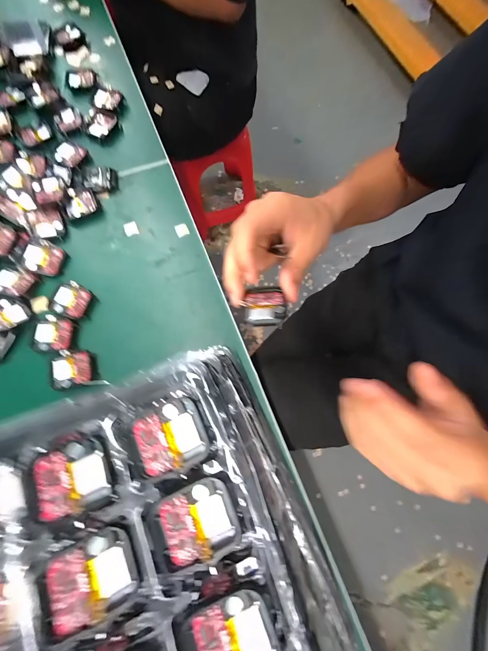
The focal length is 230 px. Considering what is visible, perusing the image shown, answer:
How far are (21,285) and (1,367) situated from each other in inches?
3.65

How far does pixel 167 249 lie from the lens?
29.1 cm

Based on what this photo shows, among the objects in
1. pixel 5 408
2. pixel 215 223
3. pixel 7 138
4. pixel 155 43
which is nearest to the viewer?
pixel 5 408

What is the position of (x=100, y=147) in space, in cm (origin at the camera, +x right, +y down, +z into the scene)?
(-20.4, -25.1, 32.8)

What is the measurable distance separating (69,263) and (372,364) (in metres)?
0.451

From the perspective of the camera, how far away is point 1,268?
0.270 meters

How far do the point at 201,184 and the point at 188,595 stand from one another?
1376 mm

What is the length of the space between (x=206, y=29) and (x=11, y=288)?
0.609 meters

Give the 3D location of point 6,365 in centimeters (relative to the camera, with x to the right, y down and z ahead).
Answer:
(-25.5, 4.2, 24.9)

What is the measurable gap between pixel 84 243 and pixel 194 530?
0.317 metres

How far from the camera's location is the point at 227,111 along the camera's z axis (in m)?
0.647

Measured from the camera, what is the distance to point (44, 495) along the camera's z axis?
124mm

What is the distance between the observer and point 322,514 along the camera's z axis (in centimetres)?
82.0

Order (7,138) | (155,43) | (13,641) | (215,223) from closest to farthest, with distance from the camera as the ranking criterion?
1. (13,641)
2. (7,138)
3. (155,43)
4. (215,223)

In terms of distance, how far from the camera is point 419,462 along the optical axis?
0.156m

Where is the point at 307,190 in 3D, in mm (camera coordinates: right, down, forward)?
(365, -771, 1331)

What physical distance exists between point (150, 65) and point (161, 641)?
896 mm

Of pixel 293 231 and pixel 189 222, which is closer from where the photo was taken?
pixel 293 231

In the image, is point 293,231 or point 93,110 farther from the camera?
point 93,110

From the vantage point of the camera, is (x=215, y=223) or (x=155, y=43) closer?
(x=155, y=43)

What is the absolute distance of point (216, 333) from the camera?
27.4 centimetres

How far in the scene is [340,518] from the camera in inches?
32.76

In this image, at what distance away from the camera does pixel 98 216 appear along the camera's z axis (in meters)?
0.299
